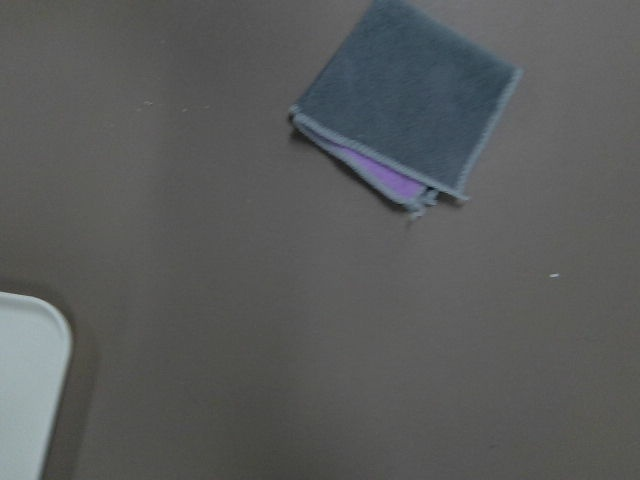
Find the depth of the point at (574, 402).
306 millimeters
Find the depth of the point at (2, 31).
341 millimeters
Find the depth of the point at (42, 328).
308 millimeters
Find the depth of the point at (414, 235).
323 millimeters
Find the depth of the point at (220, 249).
320 millimeters
